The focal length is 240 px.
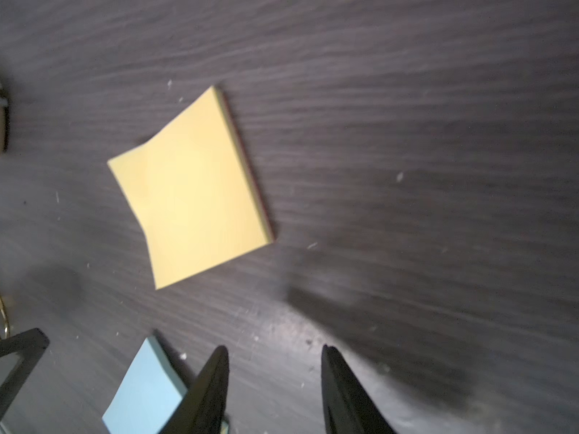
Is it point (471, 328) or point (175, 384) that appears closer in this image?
point (471, 328)

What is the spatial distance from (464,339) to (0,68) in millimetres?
424

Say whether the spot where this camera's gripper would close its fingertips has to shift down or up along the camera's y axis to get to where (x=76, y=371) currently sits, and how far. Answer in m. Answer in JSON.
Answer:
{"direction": "down", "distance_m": 0.084}

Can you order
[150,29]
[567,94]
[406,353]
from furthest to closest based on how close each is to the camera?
[150,29], [406,353], [567,94]

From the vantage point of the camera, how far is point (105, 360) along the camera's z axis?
19.3 cm

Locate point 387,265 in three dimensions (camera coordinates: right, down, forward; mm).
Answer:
(37, 18, 95)

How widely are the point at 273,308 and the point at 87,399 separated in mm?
231

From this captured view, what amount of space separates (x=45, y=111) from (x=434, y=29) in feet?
0.939

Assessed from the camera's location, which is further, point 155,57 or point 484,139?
point 155,57

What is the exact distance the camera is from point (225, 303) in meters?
0.132

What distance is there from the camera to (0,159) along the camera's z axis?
25.7 cm

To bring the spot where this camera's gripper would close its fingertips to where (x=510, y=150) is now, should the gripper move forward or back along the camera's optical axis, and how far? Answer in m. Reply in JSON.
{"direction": "back", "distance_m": 0.017}

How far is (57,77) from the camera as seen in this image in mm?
188

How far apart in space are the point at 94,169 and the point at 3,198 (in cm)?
20.1

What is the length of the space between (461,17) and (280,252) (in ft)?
0.332

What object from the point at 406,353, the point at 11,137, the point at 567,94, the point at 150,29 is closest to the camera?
the point at 567,94

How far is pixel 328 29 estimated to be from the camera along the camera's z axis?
9.7cm

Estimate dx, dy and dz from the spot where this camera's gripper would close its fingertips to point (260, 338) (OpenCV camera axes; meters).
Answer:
(-0.011, 0.007, 0.029)

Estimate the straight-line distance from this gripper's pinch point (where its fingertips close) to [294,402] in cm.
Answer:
4.1

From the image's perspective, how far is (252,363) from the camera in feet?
0.418

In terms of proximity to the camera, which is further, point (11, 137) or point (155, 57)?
point (11, 137)

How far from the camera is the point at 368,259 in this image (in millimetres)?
98

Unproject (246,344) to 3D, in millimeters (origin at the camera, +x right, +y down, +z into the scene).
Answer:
(-23, 63, 128)

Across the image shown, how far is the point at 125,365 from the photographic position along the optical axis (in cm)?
18.1

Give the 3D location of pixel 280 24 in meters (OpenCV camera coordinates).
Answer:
(-0.004, -0.077, 0.105)

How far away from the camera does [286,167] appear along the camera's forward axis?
0.362 ft

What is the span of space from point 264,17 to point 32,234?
29.7 cm
